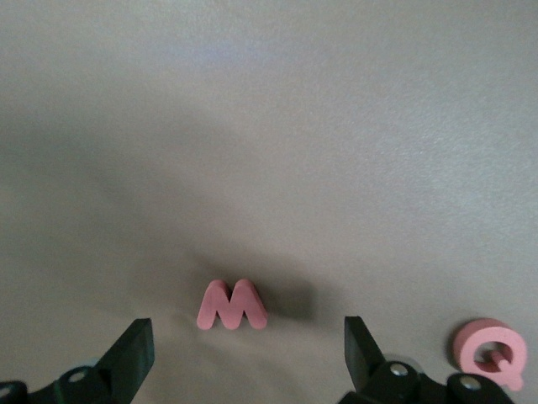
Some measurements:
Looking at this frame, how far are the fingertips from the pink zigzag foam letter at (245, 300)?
1.0 cm
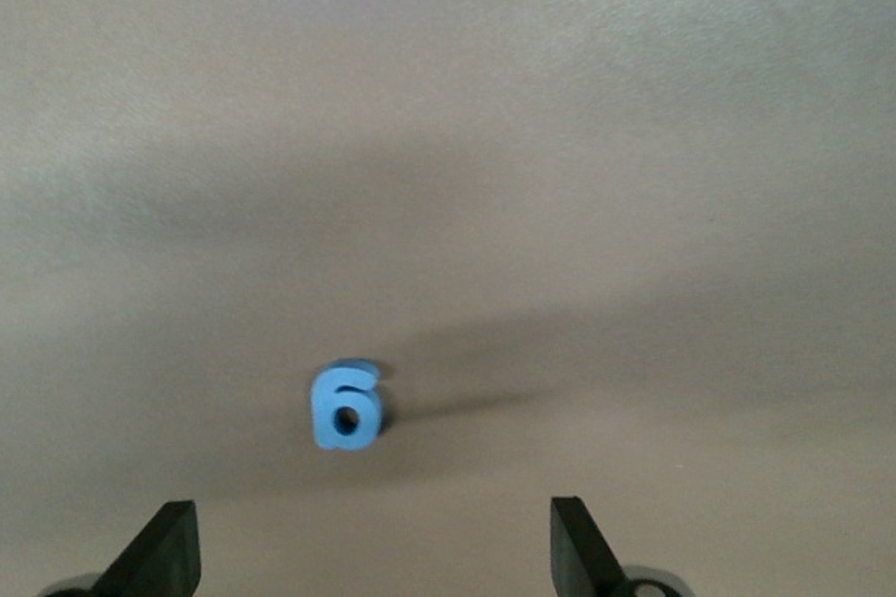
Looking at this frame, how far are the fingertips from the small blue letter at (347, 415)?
6.1 cm
